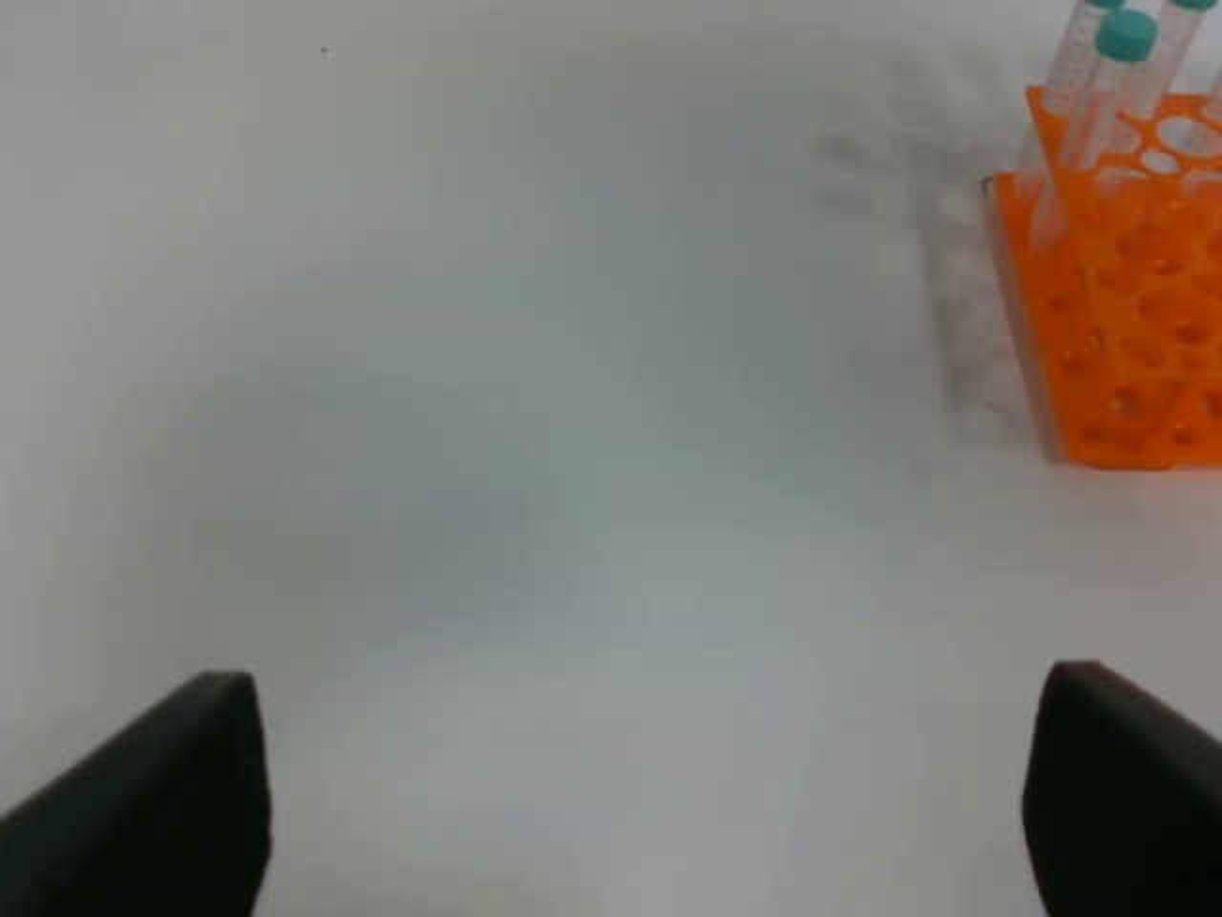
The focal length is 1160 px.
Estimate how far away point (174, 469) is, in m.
0.461
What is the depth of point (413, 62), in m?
0.634
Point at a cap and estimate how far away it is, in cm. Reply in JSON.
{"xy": [1127, 33], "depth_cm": 47.1}
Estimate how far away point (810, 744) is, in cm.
40.5
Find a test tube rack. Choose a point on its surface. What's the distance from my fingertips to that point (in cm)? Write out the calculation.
Where the fingertips would meet: at (653, 748), depth ≈ 12.4 cm
Test tube rack: at (1114, 306), depth ≈ 46.4 cm
Ahead = object depth − fingertip depth = 46.4 − 12.4 = 34.0 cm
Right of the fingertips ≈ 19.2 cm
Down from the fingertips ≈ -9.3 cm
Straight-line distance = √(ahead² + right² + down²) = √(34.0² + 19.2² + (-9.3)²) = 40.1 cm
